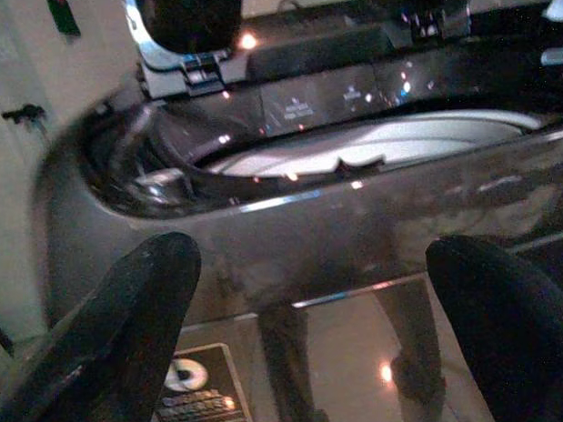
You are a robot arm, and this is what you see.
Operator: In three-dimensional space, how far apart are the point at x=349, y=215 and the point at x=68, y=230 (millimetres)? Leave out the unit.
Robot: 123
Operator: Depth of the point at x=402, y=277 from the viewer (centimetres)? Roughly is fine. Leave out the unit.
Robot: 17
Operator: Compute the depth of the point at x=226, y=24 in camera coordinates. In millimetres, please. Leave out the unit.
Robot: 427
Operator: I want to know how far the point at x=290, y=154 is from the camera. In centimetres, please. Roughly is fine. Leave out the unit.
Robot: 58
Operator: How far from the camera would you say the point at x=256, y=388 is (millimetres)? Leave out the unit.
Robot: 173
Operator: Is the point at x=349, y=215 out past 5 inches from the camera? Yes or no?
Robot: yes
